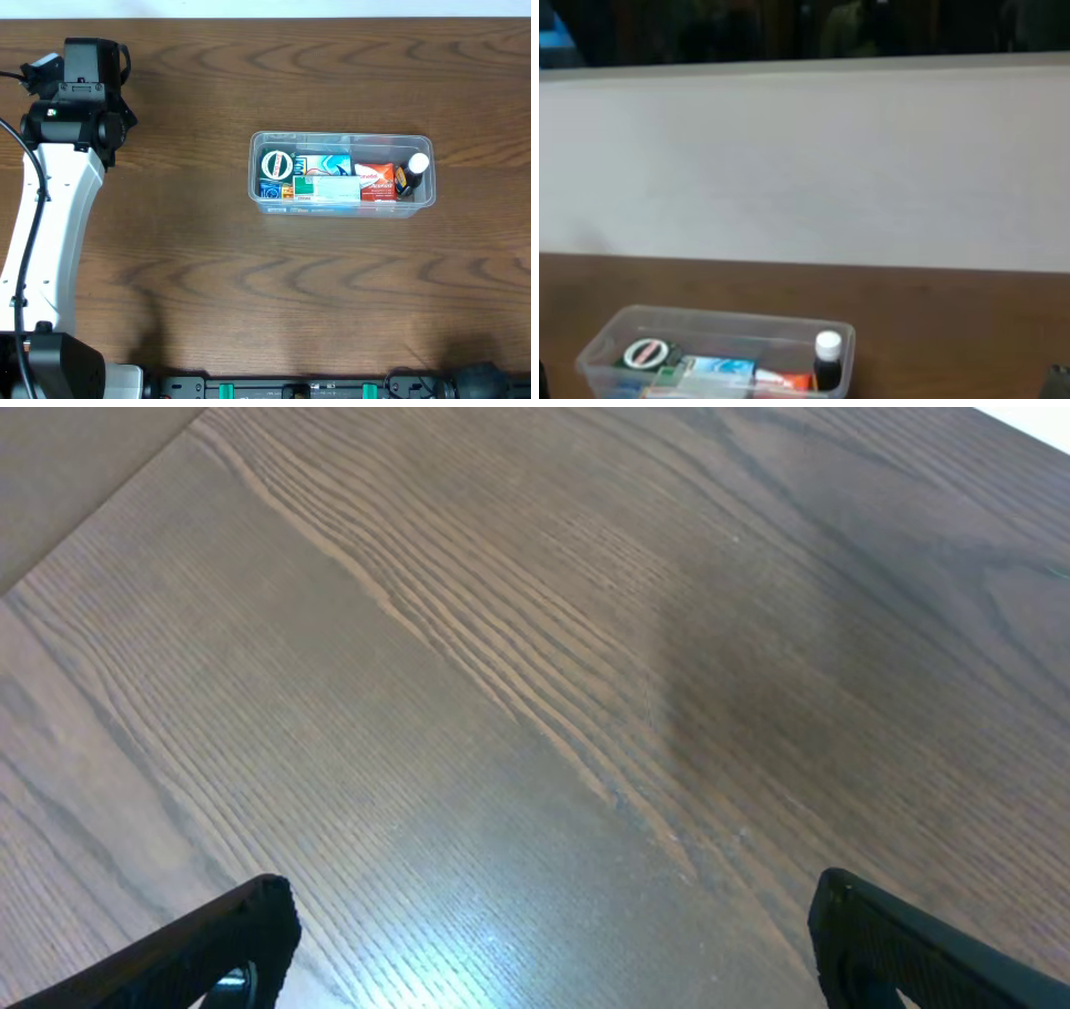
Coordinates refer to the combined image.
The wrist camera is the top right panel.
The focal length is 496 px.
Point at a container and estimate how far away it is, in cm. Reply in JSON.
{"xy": [614, 347], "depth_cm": 65.5}
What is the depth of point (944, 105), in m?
0.81
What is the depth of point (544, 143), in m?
0.97
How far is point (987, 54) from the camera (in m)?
0.79
